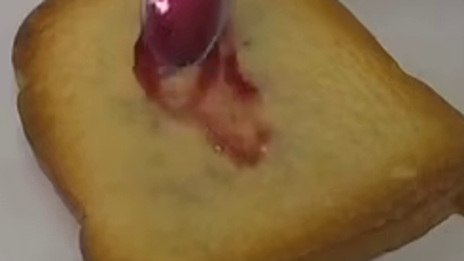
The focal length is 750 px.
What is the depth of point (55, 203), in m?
0.22
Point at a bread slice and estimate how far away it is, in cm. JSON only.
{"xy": [199, 241], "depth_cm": 18.3}
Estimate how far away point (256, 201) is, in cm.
18.8
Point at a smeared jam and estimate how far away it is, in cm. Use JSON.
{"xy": [211, 93], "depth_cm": 21.3}
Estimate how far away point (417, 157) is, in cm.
18.9
